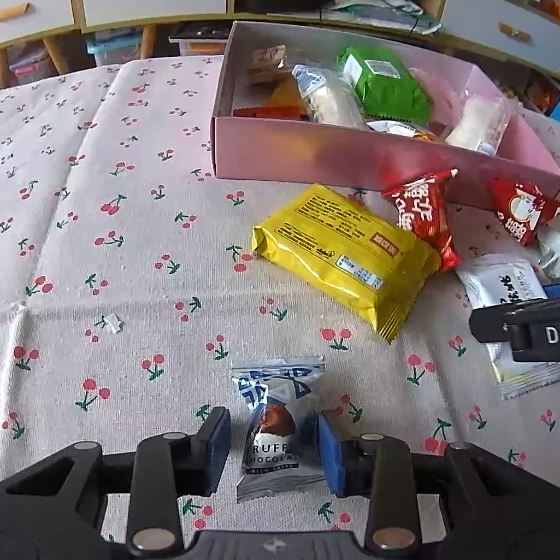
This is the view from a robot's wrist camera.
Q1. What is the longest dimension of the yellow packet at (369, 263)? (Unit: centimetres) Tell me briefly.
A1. close to 8.1 centimetres

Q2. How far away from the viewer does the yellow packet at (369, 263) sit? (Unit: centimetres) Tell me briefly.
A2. Maybe 18.5 centimetres.

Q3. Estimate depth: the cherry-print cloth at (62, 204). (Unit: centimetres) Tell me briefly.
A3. The depth is 22.4 centimetres.

